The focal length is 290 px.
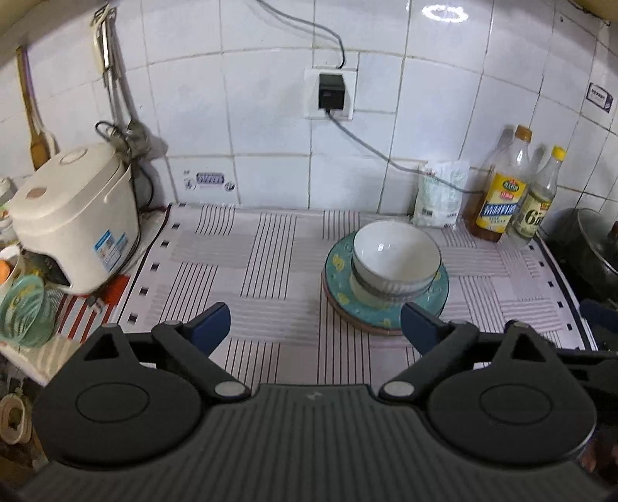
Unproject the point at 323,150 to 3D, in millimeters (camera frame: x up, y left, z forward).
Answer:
(163, -23, 488)

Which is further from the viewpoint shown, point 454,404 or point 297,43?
point 297,43

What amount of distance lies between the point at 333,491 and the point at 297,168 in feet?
1.679

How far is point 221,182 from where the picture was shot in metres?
0.528

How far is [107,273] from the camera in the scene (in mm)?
411

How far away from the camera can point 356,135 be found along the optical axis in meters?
0.469

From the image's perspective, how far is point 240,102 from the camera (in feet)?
1.356

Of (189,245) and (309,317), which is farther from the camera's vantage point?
(189,245)

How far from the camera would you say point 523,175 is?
0.443m

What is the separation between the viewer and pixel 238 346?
397mm

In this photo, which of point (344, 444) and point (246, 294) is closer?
point (344, 444)

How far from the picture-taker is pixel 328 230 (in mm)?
562

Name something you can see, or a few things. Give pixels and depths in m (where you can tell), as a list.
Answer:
- teal plate (336, 270): 0.451 m
- white rice cooker (73, 220): 0.316 m
- green basket (25, 305)

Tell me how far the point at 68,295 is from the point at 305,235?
49.9 centimetres

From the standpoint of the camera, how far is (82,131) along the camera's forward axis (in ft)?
1.278

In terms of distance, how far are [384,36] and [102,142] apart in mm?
522

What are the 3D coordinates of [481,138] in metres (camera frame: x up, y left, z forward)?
(0.203, -0.330, 0.464)

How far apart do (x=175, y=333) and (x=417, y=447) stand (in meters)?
0.080
